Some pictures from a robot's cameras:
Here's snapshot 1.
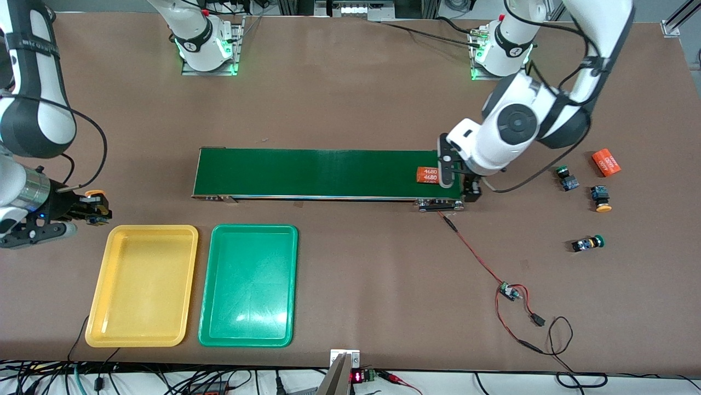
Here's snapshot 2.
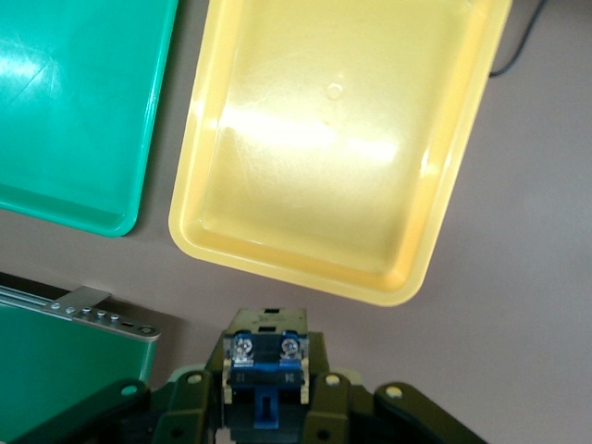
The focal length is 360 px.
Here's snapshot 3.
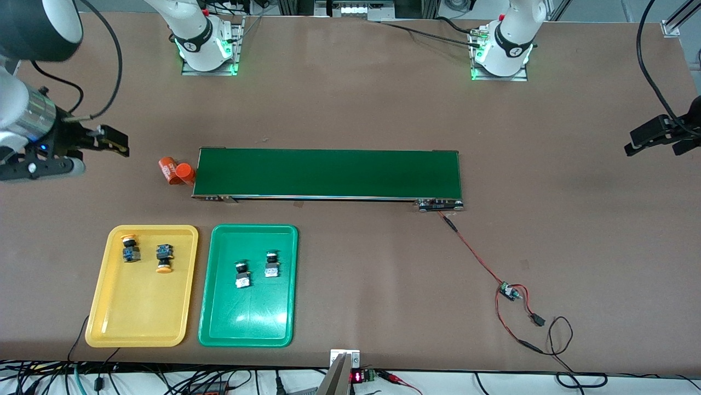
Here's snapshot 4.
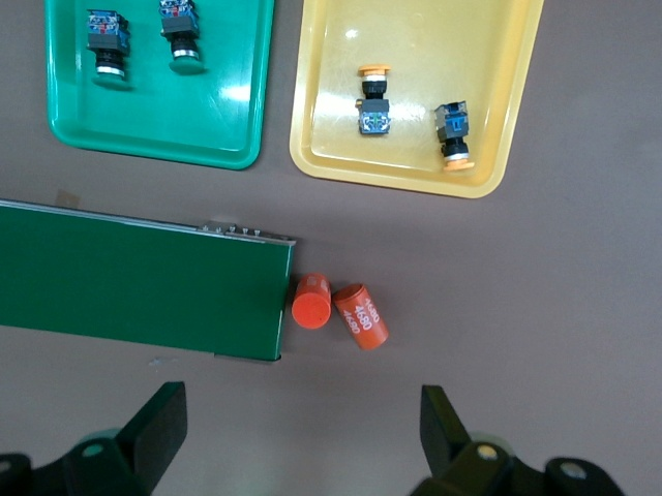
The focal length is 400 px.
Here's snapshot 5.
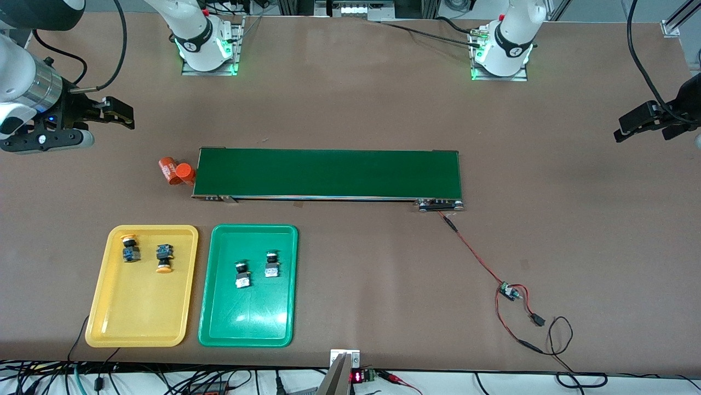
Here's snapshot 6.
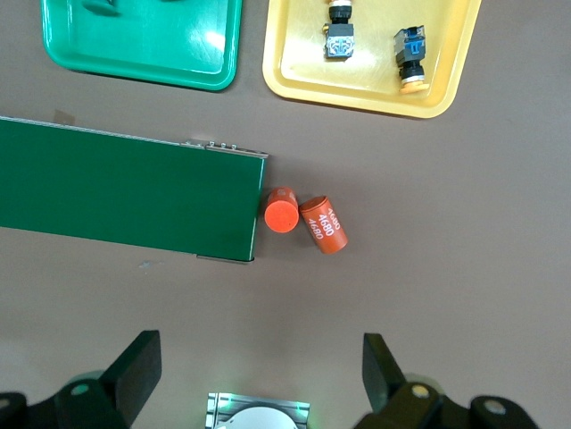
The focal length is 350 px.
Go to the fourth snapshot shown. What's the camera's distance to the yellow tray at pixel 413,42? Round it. 48 centimetres.
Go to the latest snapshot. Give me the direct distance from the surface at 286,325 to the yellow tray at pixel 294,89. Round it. 39 centimetres.
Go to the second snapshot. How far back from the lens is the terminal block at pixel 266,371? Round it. 12 centimetres.
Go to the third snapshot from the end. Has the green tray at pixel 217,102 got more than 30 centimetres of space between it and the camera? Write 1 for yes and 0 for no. 1
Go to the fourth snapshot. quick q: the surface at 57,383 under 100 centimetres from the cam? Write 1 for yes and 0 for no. 1
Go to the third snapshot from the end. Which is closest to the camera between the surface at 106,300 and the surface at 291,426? The surface at 106,300.
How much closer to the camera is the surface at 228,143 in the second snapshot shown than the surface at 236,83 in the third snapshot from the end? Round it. 11 centimetres.
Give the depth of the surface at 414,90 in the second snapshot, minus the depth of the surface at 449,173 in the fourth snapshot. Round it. -16 centimetres.
